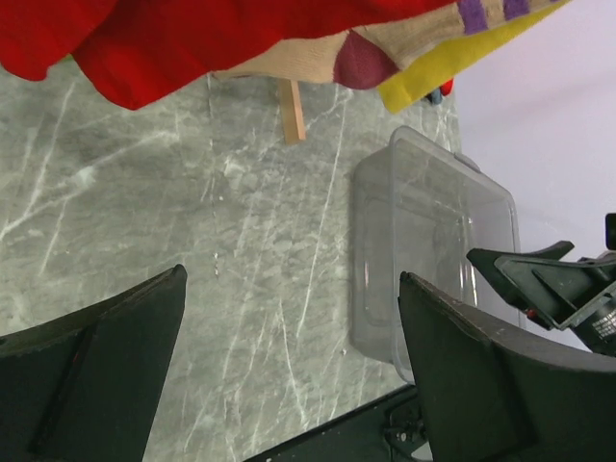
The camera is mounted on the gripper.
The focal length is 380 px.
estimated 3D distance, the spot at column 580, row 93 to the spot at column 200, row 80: 0.683 meters
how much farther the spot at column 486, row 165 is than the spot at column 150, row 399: 0.679 meters
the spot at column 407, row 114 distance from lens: 0.657 meters
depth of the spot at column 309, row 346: 0.434 meters
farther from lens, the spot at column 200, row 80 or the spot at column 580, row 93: The spot at column 580, row 93
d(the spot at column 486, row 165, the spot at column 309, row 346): 0.592 meters
